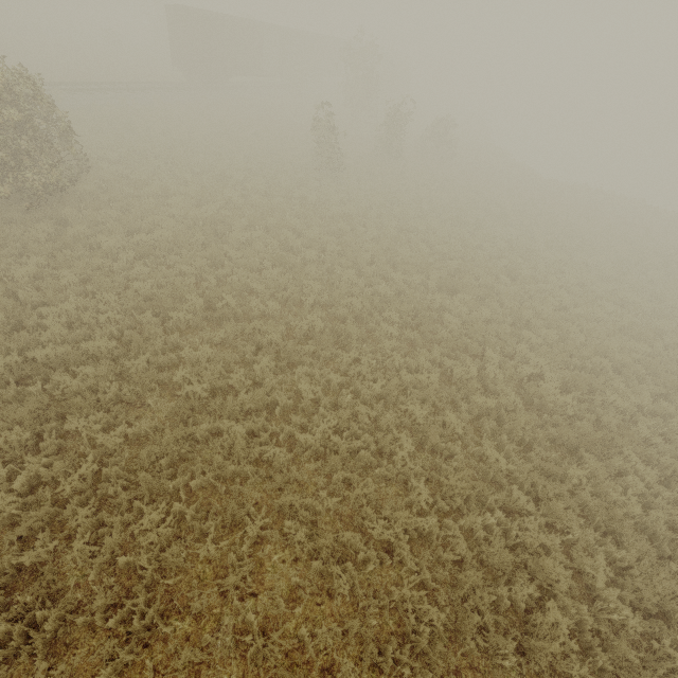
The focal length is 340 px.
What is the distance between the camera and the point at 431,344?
33.2 feet

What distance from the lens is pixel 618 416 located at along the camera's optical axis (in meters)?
9.26

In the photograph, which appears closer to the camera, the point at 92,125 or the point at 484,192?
the point at 92,125

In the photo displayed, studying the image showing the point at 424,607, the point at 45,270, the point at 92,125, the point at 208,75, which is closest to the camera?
the point at 424,607

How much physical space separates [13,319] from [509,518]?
1187cm

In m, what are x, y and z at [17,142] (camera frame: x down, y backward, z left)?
(-6.04, -10.41, 9.88)

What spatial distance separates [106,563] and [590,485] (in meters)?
9.59

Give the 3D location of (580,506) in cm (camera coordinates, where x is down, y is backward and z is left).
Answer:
(366, -740, -526)

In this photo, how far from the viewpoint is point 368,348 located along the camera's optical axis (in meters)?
9.61

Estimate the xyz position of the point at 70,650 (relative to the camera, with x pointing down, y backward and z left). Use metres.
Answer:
(4.11, -4.47, 3.54)

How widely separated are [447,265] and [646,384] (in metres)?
7.76

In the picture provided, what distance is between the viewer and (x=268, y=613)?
5117 mm

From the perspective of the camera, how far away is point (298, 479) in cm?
668

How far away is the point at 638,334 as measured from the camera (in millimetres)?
12531

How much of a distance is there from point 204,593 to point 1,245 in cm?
1117

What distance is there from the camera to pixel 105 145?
1625 cm

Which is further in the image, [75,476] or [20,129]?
[20,129]

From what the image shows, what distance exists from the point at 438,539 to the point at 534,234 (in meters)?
18.7

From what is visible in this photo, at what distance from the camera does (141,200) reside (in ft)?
43.9

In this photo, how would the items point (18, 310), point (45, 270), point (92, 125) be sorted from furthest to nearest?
point (92, 125)
point (45, 270)
point (18, 310)

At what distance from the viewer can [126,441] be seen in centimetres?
662
